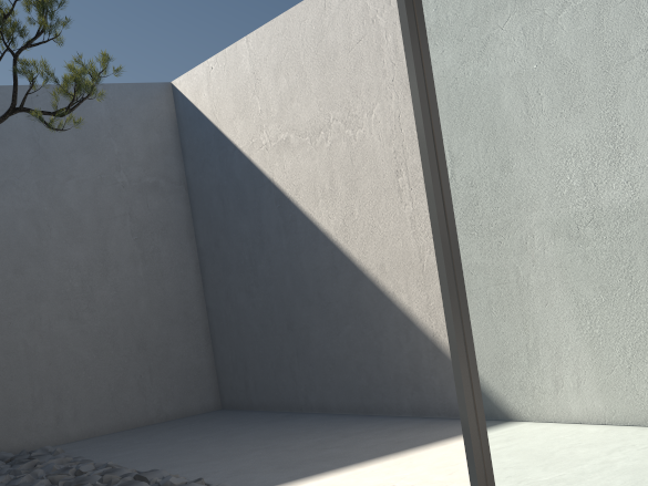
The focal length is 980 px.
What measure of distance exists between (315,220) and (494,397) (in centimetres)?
485

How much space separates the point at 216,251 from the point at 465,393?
615 centimetres

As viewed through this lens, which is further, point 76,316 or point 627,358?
point 76,316

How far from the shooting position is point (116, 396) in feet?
24.8

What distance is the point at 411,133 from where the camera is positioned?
580 cm

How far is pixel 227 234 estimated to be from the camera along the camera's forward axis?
7.68 metres

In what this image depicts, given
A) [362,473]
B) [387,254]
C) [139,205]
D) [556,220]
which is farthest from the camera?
[139,205]

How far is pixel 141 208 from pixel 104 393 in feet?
4.98

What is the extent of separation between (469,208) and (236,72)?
5.64 m

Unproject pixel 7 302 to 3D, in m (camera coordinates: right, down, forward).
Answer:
(-2.36, 0.44, 7.17)

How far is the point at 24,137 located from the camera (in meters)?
7.42

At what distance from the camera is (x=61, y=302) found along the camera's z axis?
7408 millimetres

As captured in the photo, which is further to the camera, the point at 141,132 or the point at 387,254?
the point at 141,132

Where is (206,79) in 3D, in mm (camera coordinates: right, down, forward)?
(-918, -1273, 7697)

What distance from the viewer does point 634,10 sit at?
7.33ft

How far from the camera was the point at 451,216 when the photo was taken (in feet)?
6.06

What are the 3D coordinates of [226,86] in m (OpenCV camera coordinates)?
(-0.74, -1.18, 7.46)

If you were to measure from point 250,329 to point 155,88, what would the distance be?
7.15 feet

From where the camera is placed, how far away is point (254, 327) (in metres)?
7.50

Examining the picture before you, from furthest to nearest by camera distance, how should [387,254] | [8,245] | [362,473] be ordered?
[8,245]
[387,254]
[362,473]

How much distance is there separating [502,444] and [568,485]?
197 millimetres

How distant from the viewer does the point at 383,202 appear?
19.9 feet

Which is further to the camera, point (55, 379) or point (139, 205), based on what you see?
point (139, 205)
